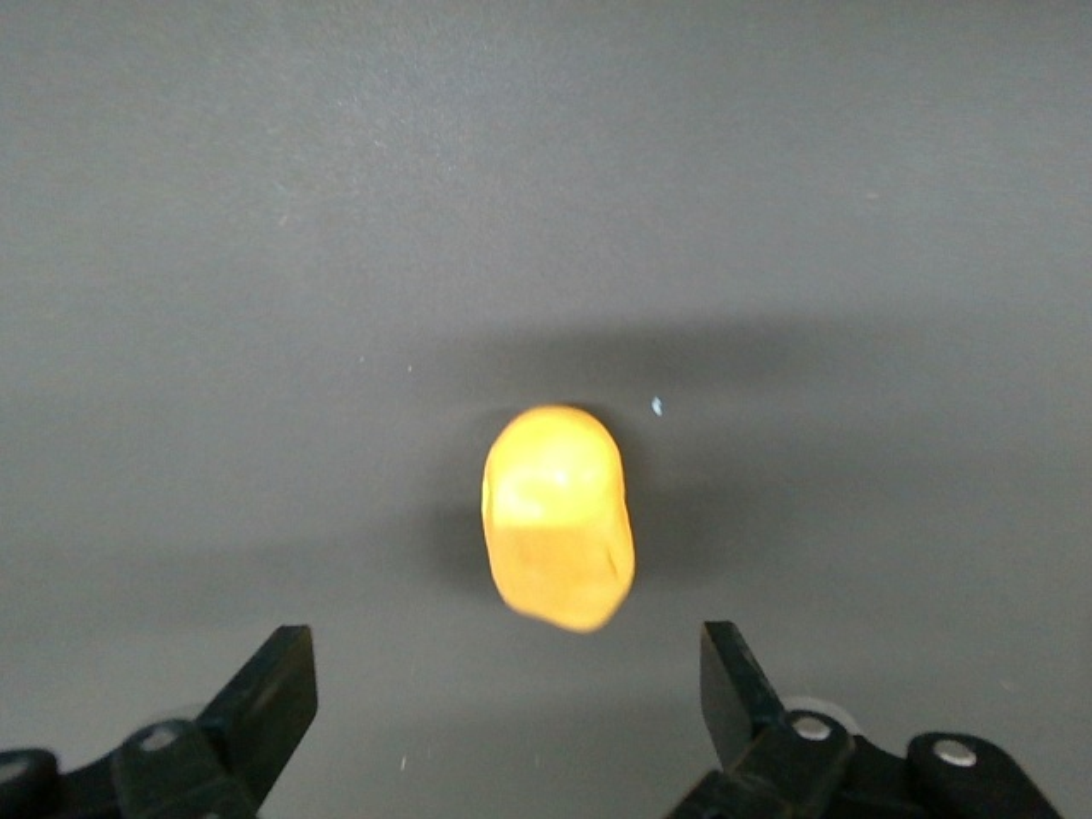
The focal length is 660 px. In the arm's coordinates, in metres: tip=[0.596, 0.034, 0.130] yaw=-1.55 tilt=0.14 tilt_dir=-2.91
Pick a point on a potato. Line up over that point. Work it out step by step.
Potato: at (560, 517)
Spot straight below the gripper: (516, 528)
Error right in the picture ≈ 0.017 m
Error up in the picture ≈ 0.005 m
Picture right, in the arm's axes = (cos(yaw), sin(yaw)) = (cos(-1.55), sin(-1.55)) = (0.021, -1.000)
Picture up, in the arm's axes = (-sin(yaw), cos(yaw)) = (1.000, 0.021)
Move = error right × picture right + error up × picture up = 0.017 × (0.021, -1.000) + 0.005 × (1.000, 0.021) = (0.005, -0.017) m
Target = tip + move = (0.596, 0.034) + (0.005, -0.017) = (0.601, 0.017) m
Distance to move = √(0.005² + (-0.017)²) = 0.018 m
Lined up before moving (within 0.02 m)? 0.018 < 0.02, so yes
